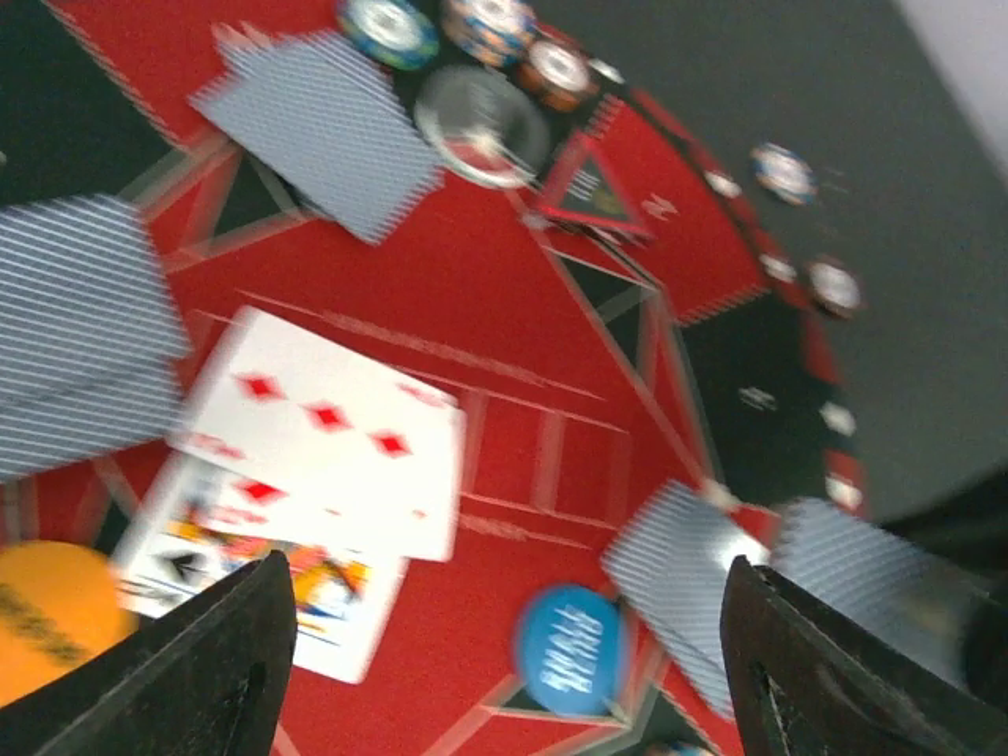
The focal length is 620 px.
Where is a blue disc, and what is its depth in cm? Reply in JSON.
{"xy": [572, 637], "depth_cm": 24.6}
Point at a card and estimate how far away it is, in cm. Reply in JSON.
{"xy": [169, 558], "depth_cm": 20.2}
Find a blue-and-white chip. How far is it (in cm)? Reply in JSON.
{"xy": [386, 30], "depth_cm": 29.3}
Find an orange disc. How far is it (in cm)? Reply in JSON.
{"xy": [60, 615], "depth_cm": 18.4}
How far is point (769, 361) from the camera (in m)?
0.34
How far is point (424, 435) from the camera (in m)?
0.25
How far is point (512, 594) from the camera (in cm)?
24.5
